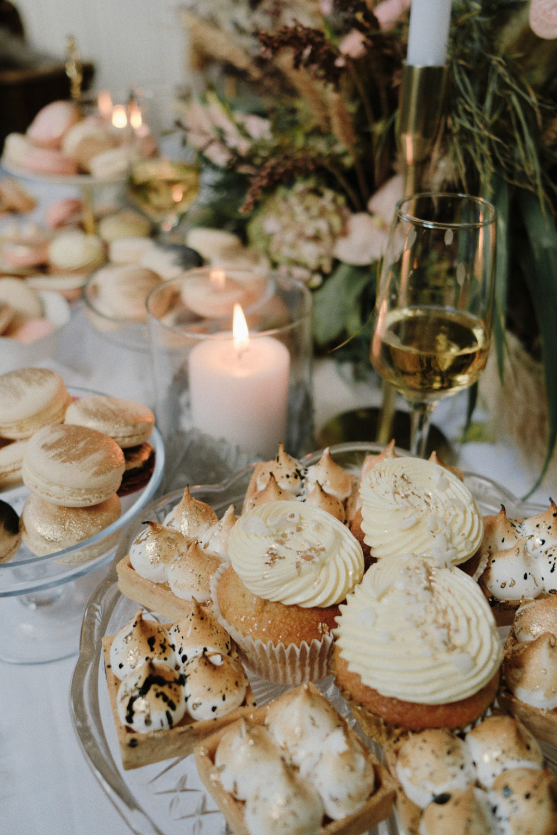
The glass candle holder at 230,369 is how far from the camera? Roughly is fine.
=> Roughly 61 centimeters.
Which lies at the greater depth: the champagne flute at 435,302 or the paper cupcake liner?
=> The champagne flute is the more distant one.
i need the depth for the cupcake at 416,648
Roughly is fine.
=> Maybe 41 centimeters.
Not the length, the width: how wide is the champagne flute at 435,302? Roughly is fine.
=> roughly 7 centimeters
Can I get the width of the glass candle holder at 230,369? Roughly is fine.
=> 14 centimeters
